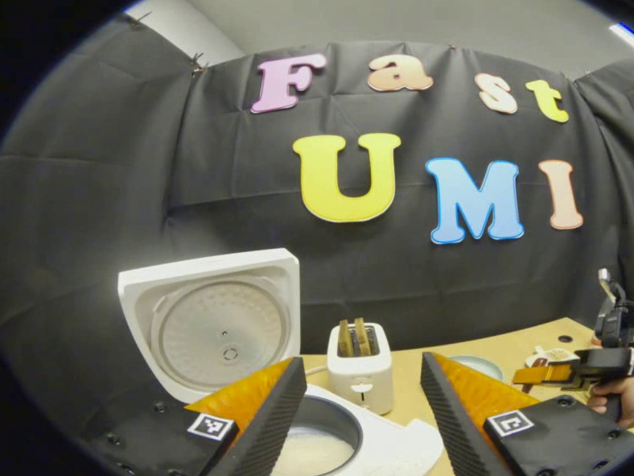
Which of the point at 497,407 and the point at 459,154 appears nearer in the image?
the point at 497,407

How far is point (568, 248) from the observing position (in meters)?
0.629

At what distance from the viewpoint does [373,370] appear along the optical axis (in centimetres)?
42.2

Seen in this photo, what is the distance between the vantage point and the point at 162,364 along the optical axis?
26.0 cm

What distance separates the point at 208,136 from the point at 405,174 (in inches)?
29.76

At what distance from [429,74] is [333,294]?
101.0 cm

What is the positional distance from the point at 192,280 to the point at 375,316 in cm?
66.9

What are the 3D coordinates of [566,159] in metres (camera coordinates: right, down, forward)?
(0.987, -0.394, 0.620)

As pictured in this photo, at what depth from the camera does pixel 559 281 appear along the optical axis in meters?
0.641

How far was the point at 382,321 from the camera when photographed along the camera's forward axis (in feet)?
2.617

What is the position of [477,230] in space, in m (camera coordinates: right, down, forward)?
(0.522, -0.033, 0.722)

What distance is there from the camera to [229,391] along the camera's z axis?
98 millimetres

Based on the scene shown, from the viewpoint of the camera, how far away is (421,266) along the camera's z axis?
30.09 inches

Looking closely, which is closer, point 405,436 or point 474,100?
point 405,436

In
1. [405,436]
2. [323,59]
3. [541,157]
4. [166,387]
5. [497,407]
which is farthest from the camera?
[323,59]

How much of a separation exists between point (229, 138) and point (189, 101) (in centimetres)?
37.1

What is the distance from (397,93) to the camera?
30.25 inches
